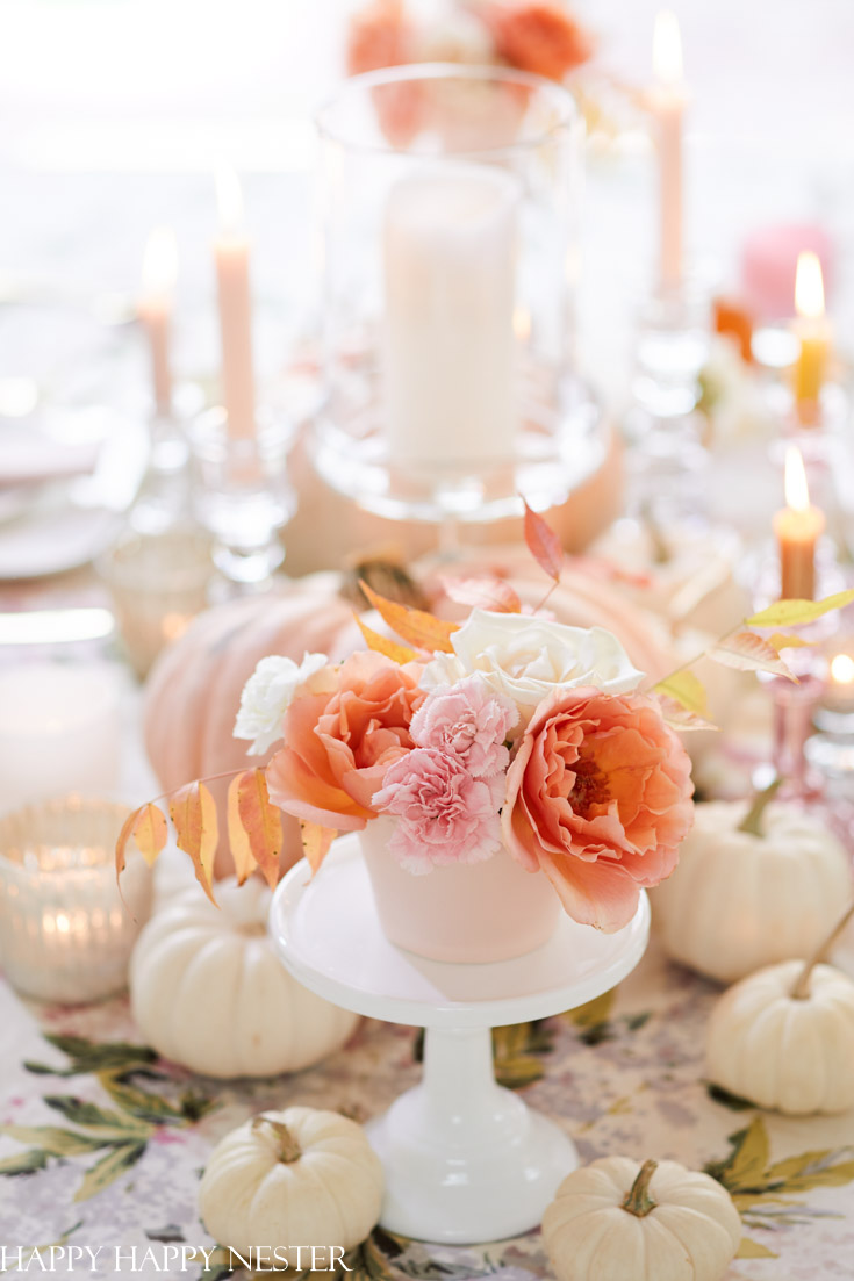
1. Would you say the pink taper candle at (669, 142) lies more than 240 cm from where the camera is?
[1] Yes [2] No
2
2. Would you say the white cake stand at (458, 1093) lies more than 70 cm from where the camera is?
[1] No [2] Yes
2
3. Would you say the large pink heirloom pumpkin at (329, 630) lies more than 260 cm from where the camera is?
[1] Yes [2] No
2
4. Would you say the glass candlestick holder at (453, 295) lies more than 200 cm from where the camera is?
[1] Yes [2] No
2
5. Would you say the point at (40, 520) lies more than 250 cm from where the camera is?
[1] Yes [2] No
2
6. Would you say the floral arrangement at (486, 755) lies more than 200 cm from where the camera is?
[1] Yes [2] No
2
